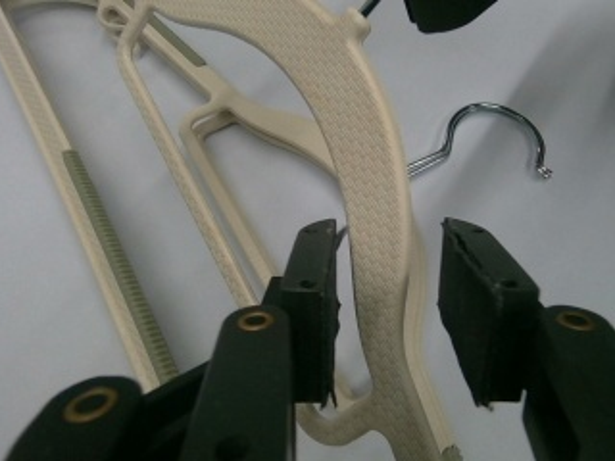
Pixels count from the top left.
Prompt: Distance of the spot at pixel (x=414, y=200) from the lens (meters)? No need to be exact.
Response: About 0.19 m from the camera.

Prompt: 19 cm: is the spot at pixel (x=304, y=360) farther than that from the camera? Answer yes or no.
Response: No.

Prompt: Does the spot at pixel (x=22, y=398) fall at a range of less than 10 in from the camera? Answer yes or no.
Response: Yes.

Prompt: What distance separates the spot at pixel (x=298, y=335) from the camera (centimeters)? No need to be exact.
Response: Its depth is about 8 cm.

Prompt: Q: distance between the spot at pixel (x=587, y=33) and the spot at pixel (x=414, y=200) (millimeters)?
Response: ~155 mm

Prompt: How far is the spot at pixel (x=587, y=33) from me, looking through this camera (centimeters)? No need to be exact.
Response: The spot at pixel (x=587, y=33) sits about 22 cm away.

